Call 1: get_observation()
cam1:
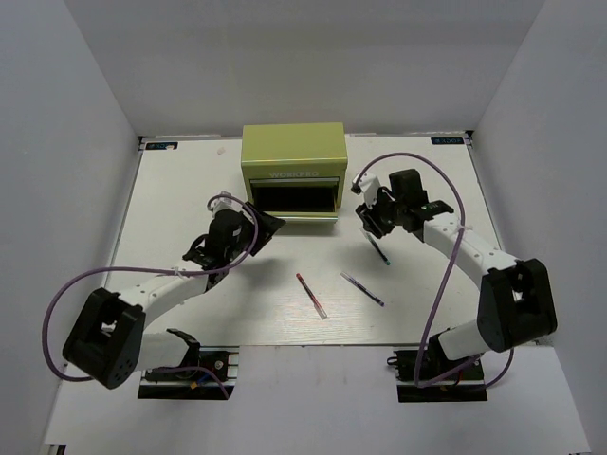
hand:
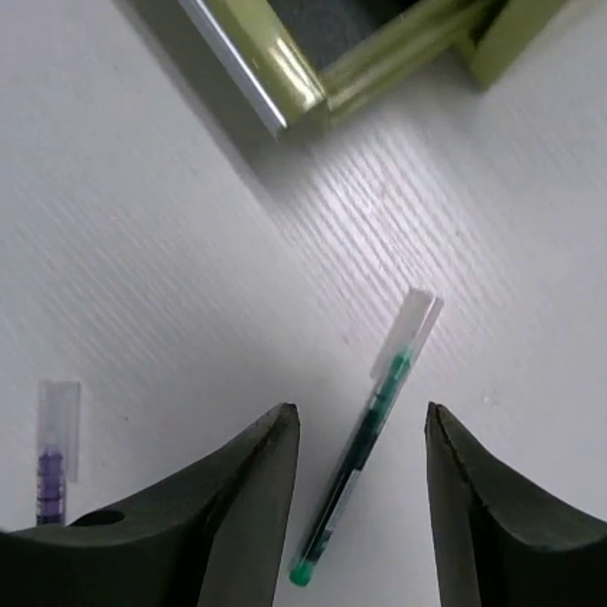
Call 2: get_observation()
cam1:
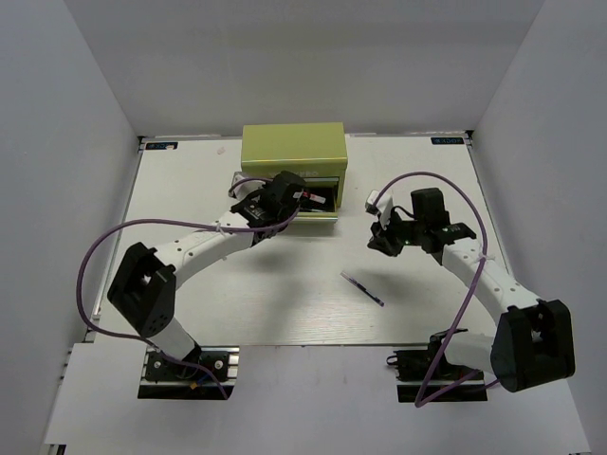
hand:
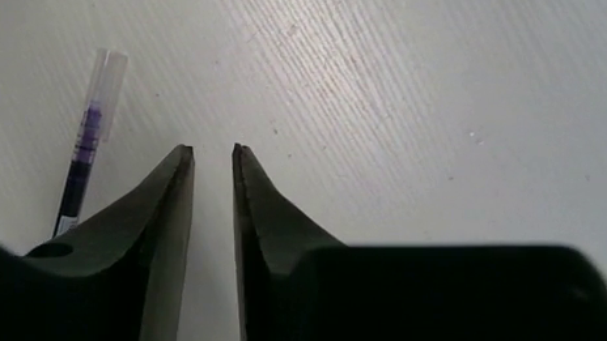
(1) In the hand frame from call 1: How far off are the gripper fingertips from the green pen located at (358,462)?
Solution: 4.1 inches
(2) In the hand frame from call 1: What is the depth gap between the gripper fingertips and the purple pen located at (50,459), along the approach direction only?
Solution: 1.2 inches
